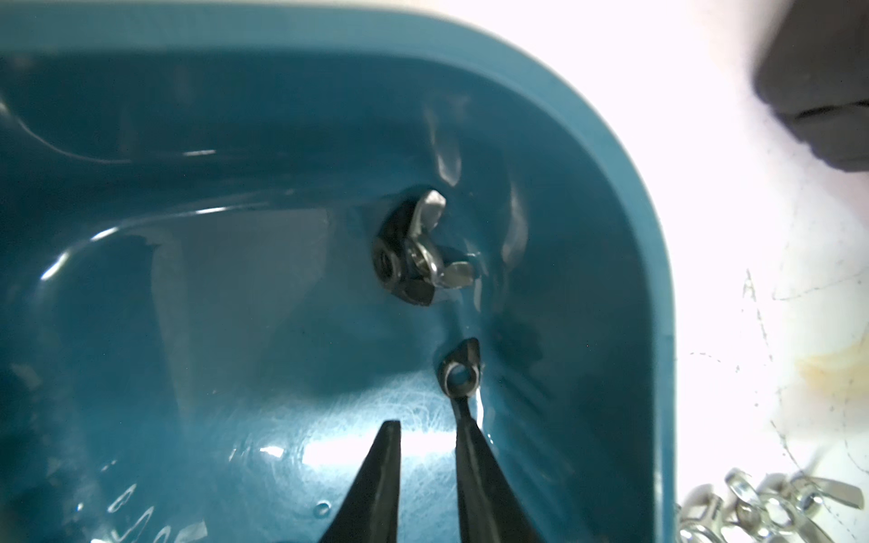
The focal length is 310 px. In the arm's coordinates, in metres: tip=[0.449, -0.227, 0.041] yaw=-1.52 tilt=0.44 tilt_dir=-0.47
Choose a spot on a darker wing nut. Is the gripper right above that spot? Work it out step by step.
Darker wing nut: pixel (460, 375)
Where the gripper would land: (416, 400)
Gap right in the image ≈ 0.016 m
Gap up in the image ≈ 0.008 m
Image right, in the arm's axes = (cos(yaw), sin(yaw)) = (cos(-1.52), sin(-1.52)) = (0.051, -0.999)
Image up, in the arm's axes = (-sin(yaw), cos(yaw)) = (0.999, 0.051)
Move = gap right × image right + gap up × image up = 0.016 × (0.051, -0.999) + 0.008 × (0.999, 0.051) = (0.009, -0.016) m
Target = tip + move = (0.449, -0.227) + (0.009, -0.016) = (0.458, -0.243) m
Length of the move = √(0.009² + (-0.016)²) = 0.018 m
Lined up (within 0.02 m)? 0.018 < 0.02, so yes
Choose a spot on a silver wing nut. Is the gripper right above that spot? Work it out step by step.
Silver wing nut: pixel (436, 266)
Where the gripper would land: (416, 400)
Gap right in the image ≈ 0.004 m
Gap up in the image ≈ 0.049 m
Image right, in the arm's axes = (cos(yaw), sin(yaw)) = (cos(-1.52), sin(-1.52)) = (0.051, -0.999)
Image up, in the arm's axes = (-sin(yaw), cos(yaw)) = (0.999, 0.051)
Move = gap right × image right + gap up × image up = 0.004 × (0.051, -0.999) + 0.049 × (0.999, 0.051) = (0.049, -0.001) m
Target = tip + move = (0.449, -0.227) + (0.049, -0.001) = (0.498, -0.228) m
Length of the move = √(0.049² + (-0.001)²) = 0.049 m
Lined up (within 0.02 m)? 0.049 ≥ 0.02, so no
